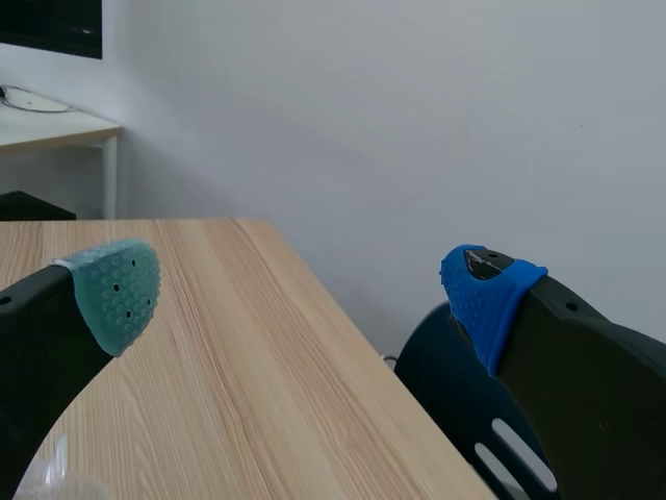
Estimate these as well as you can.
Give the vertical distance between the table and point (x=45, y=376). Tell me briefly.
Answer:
Its height is 30.3 centimetres.
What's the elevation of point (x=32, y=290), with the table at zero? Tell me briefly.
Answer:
It's 31.9 centimetres up.
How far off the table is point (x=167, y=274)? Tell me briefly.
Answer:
Its height is 0.0 centimetres.
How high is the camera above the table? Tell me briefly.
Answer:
The camera is at 37.7 centimetres.
